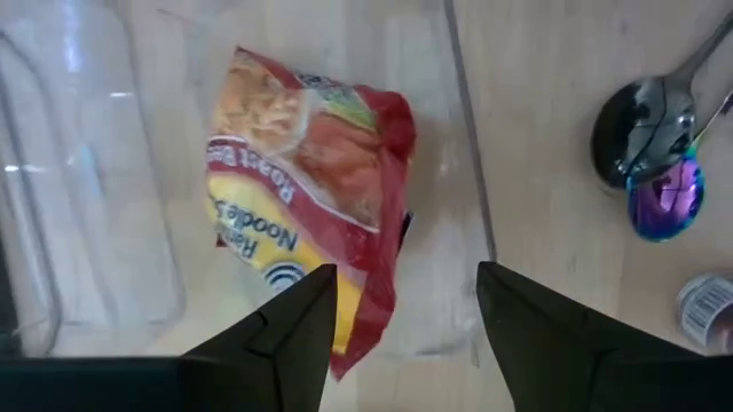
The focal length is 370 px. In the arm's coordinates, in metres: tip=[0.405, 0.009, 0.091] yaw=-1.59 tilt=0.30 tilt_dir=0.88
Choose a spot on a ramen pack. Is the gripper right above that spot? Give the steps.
Ramen pack: pixel (305, 196)
Spot straight below the gripper: (431, 217)
Gap right in the image ≈ -0.039 m
Gap up in the image ≈ 0.019 m
Image right, in the arm's axes = (cos(yaw), sin(yaw)) = (cos(-1.59), sin(-1.59)) = (-0.019, -1.000)
Image up, in the arm's axes = (-sin(yaw), cos(yaw)) = (1.000, -0.019)
Move = gap right × image right + gap up × image up = -0.039 × (-0.019, -1.000) + 0.019 × (1.000, -0.019) = (0.020, 0.039) m
Goal = tip + move = (0.405, 0.009) + (0.020, 0.039) = (0.425, 0.048) m
Length of the move = √(0.020² + 0.039²) = 0.044 m
Lined up (within 0.02 m)? 0.044 ≥ 0.02, so no
